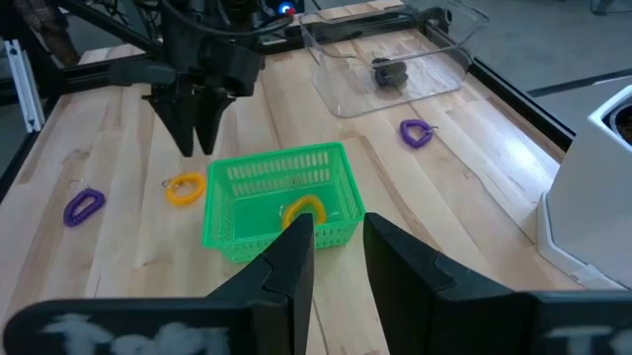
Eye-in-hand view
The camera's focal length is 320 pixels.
Starting above the purple keychain seen at (416, 143), does the gripper need to move right in the image to reach the orange spring keychain seen at (308, 200)?

no

If I tell a helper to swap the orange spring keychain seen at (308, 200) with the purple keychain seen at (416, 143), in which direction would they carry the orange spring keychain seen at (308, 200) across the image, right or left?

right

Treated as a south-up map, would the purple keychain seen at (416, 143) lie to the south of the orange spring keychain seen at (308, 200)?

yes

